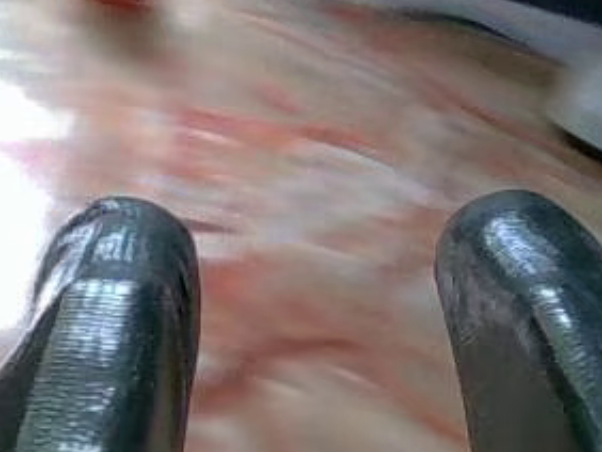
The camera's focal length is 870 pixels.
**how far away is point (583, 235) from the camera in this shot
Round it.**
Measured from the camera, point (583, 235) is 0.09 m away.

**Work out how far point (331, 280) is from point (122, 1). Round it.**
The distance of point (331, 280) from point (122, 1) is about 0.28 m.

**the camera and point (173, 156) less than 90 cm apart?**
yes

